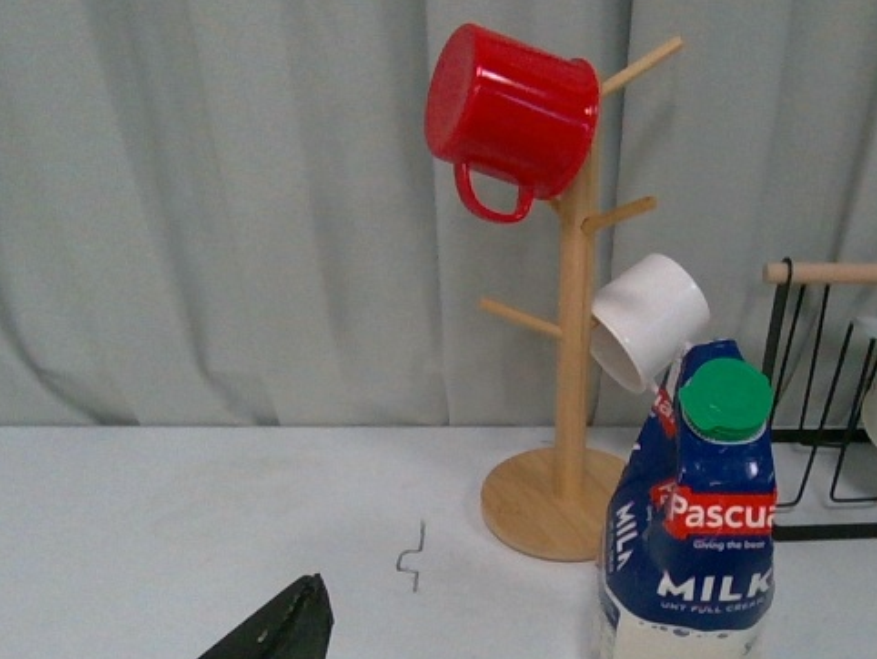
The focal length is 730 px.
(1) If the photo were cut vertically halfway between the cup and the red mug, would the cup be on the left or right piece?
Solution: Right.
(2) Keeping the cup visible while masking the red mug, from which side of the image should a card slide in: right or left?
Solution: Left.
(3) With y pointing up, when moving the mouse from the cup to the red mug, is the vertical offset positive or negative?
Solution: Positive.
